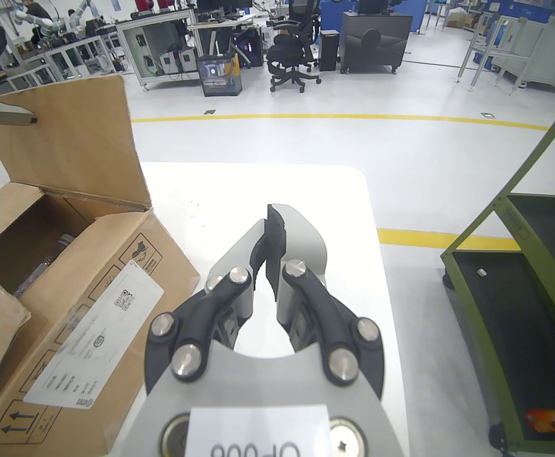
### How distant is the surface at [243, 16] from the surface at [337, 44], in inches? No need to be exact.
54

### How far is the surface at [187, 90] from me, looking through this camera, in inches? No need to be exact.
114

### Estimate the camera's range to the surface at [393, 371]. Measure in inches. No need to be exact.
9

